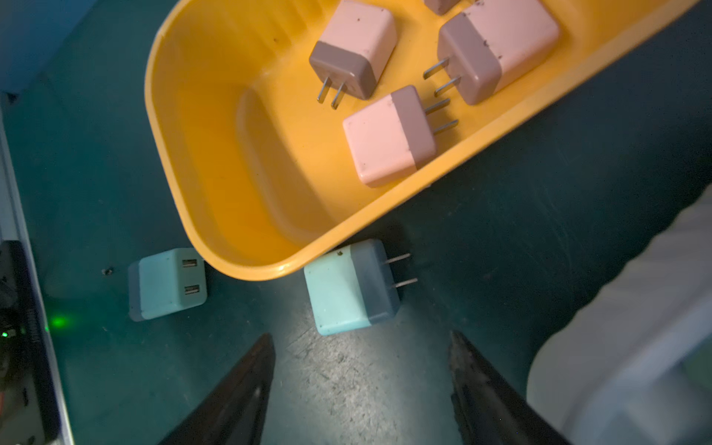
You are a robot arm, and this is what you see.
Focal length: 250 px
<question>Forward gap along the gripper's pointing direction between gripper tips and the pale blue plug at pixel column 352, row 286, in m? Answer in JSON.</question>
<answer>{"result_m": 0.042}</answer>
